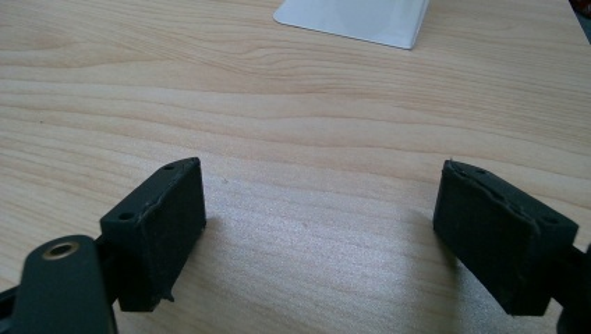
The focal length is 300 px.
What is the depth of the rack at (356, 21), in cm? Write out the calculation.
True size: about 7.6 cm
Opposite edges: (290, 25), (420, 25)
Apparent size = 420 - 290 = 130 px
Depth = focal length * true size / apparent size = 300 * 7.6 / 130 = 17.5 cm
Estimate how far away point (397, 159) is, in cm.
11.7
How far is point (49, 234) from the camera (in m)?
0.10
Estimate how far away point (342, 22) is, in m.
0.18
